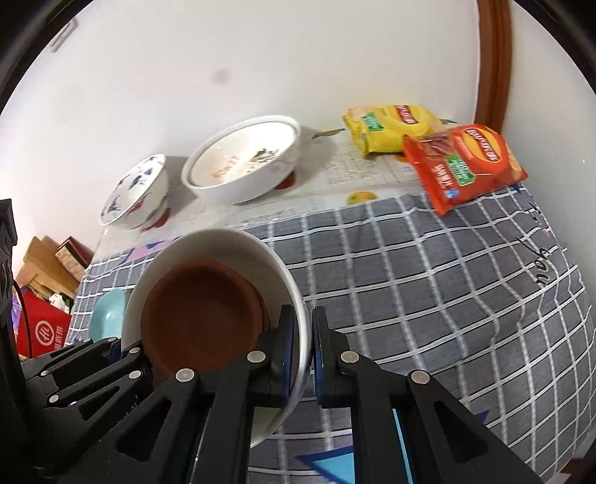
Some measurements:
How much distance separates the camera from the point at column 300, row 337, in cm? Format: JSON
Answer: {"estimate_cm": 8.4}
Work out how far the point at column 265, row 224 is from the camera's viewpoint. Report lengths in cm. Format: JSON
Answer: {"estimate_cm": 28.6}
Where along the depth axis is the point at column 168, row 356, counting from the camera, in cm? Format: JSON
Answer: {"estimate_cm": 9.9}
Is the point at column 300, row 331 nearer to the point the photo was taken from than the point at column 263, row 273? Format: JSON
Answer: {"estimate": true}
Work out whether the point at column 318, row 97 or the point at column 262, row 322 is the more distant one. Format: JSON
Answer: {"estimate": "point at column 318, row 97"}
The point at column 265, row 224 from the point at column 300, row 331, distance, in cm? Format: JSON
Answer: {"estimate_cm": 21.8}
